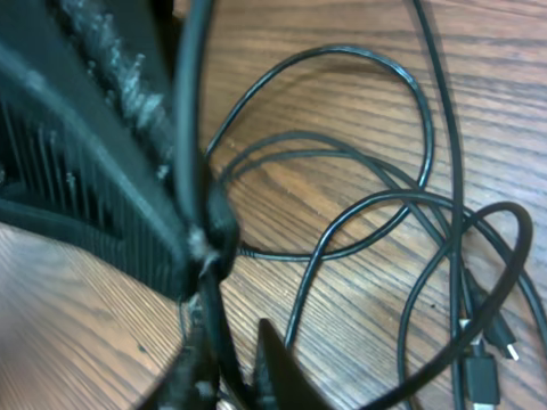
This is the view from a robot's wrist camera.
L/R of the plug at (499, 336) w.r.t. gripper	Right.
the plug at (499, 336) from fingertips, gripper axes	Right by 0.112 m, down by 0.048 m and forward by 0.050 m.
